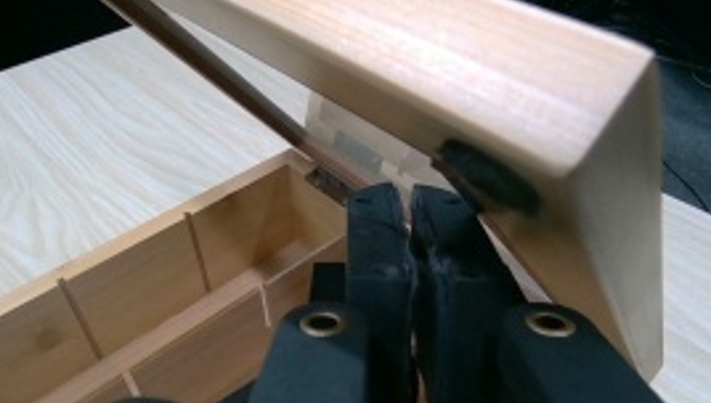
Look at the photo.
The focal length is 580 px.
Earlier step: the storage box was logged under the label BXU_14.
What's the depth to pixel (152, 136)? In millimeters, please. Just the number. 504
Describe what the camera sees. A robot gripper with dark fingers is in front of an open wooden box on a pale wood-grain table. The box is divided into compartments, and its lid is tilted up. The area beyond the table is dark.
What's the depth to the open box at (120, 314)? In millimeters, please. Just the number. 314
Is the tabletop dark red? No, it's a pale wood-grain colour.
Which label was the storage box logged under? BXU_14
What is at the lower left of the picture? Wooden compartments with dividers.
